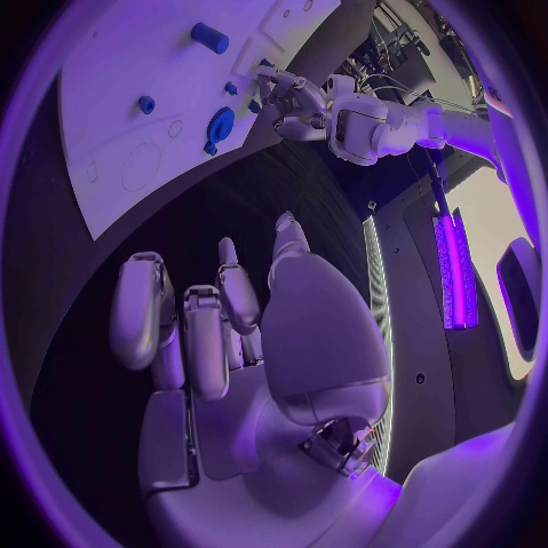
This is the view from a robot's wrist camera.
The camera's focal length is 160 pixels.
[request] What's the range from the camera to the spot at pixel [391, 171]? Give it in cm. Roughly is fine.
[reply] 170
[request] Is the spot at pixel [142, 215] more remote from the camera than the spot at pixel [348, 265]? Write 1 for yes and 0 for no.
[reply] 0
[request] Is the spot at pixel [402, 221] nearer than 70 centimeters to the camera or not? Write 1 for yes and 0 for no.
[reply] 0
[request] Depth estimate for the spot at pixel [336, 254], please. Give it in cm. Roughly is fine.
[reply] 129
